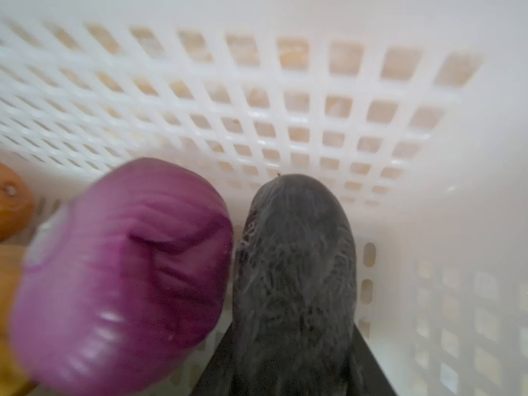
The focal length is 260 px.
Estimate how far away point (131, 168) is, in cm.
8.0
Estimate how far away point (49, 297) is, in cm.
6.6
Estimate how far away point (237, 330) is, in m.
0.069
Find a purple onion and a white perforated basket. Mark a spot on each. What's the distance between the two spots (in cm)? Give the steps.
Purple onion: at (117, 306), depth ≈ 6.4 cm
White perforated basket: at (462, 92), depth ≈ 5.5 cm
Gap across the image ≈ 9.3 cm
Depth gap = 6.4 − 5.5 = 0.9 cm
Total distance = √(gap across the image² + depth gap²) = √(9.3² + 0.9²) = 9.3 cm
